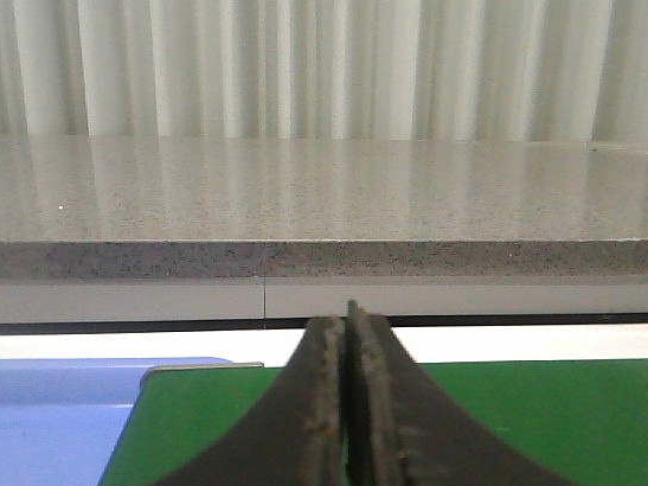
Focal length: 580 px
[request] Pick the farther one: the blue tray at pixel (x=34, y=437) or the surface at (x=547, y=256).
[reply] the surface at (x=547, y=256)
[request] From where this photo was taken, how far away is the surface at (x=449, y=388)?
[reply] ~0.378m
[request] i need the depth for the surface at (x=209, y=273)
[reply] ~0.569m
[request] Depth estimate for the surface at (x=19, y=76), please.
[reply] ~1.067m
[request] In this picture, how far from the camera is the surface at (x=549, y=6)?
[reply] ~1.014m
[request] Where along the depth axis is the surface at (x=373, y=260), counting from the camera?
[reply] ~0.571m
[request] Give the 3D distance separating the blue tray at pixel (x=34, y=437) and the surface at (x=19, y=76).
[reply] ~0.850m
